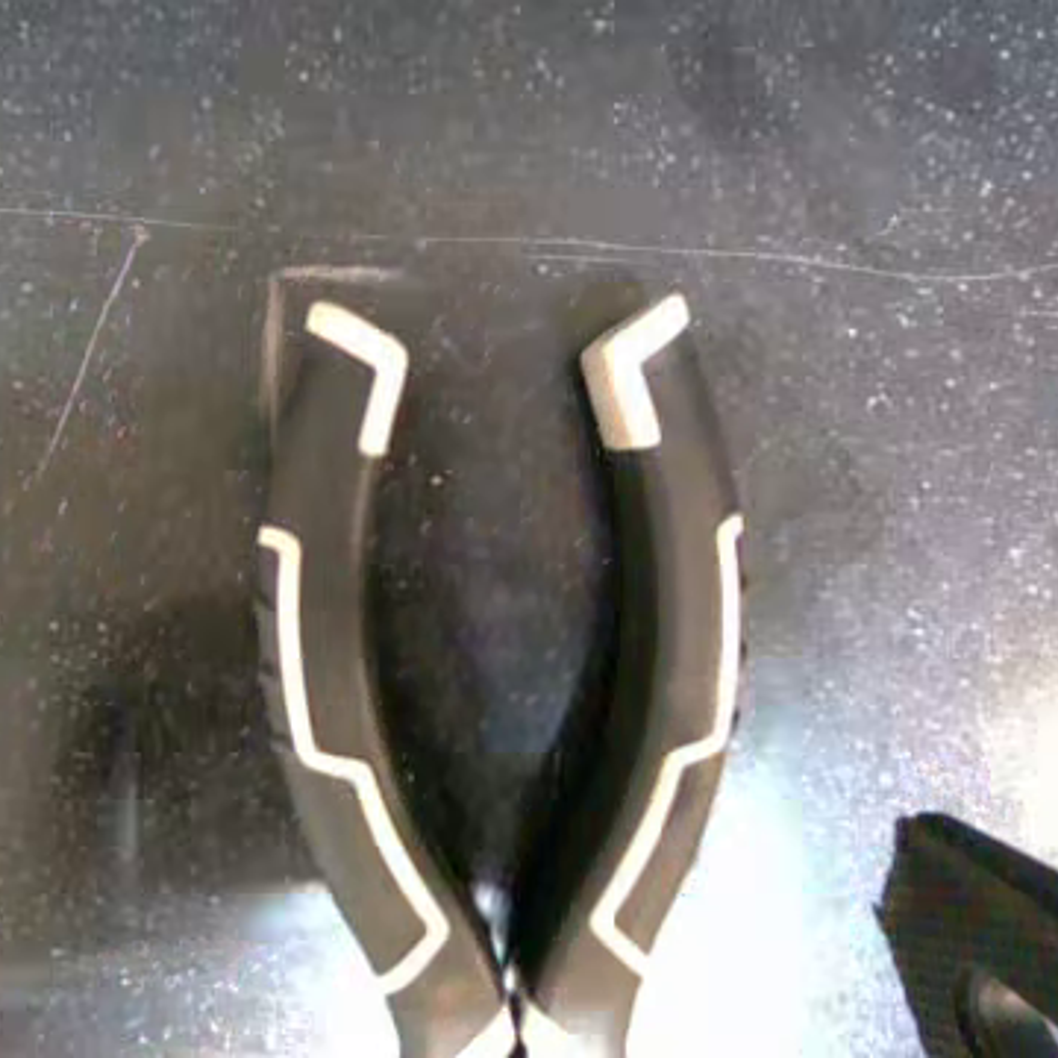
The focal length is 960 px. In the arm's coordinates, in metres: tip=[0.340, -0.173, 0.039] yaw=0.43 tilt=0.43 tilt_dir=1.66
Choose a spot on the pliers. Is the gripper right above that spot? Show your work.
Pliers: pixel (618, 856)
Where the gripper would land: (399, 837)
Gap right in the picture ≈ 0.025 m
Gap up in the picture ≈ -0.003 m
Picture right, in the arm's axes = (cos(yaw), sin(yaw)) = (cos(0.43), sin(0.43)) = (0.909, 0.417)
Picture up, in the arm's axes = (-sin(yaw), cos(yaw)) = (-0.417, 0.909)
Move = gap right × picture right + gap up × picture up = 0.025 × (0.909, 0.417) + (-0.003) × (-0.417, 0.909) = (0.024, 0.008) m
Goal = tip + move = (0.340, -0.173) + (0.024, 0.008) = (0.364, -0.165) m
Distance to move = √(0.024² + 0.008²) = 0.025 m
Lined up (within 0.02 m)? 0.025 ≥ 0.02, so no
